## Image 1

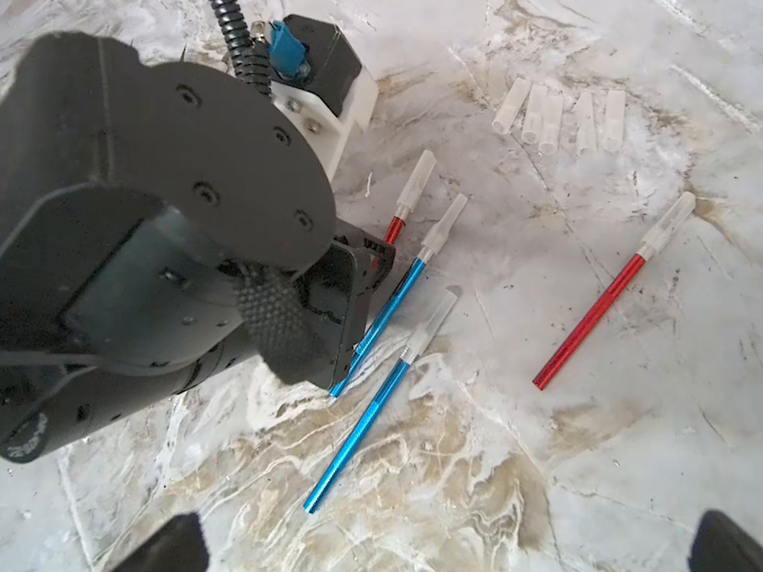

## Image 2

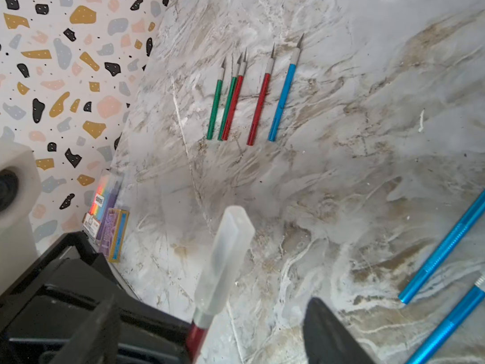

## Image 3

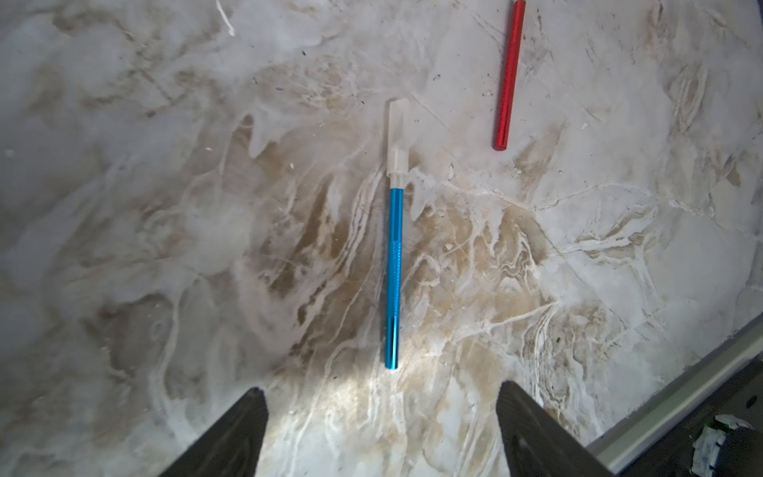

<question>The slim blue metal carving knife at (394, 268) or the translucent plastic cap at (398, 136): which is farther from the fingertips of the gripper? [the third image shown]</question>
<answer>The translucent plastic cap.</answer>
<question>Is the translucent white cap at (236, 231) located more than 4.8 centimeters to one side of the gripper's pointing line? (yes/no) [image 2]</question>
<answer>No.</answer>
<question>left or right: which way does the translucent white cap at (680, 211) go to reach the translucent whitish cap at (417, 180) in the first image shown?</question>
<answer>Left.</answer>
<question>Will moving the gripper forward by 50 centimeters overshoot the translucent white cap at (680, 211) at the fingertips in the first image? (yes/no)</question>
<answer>Yes.</answer>
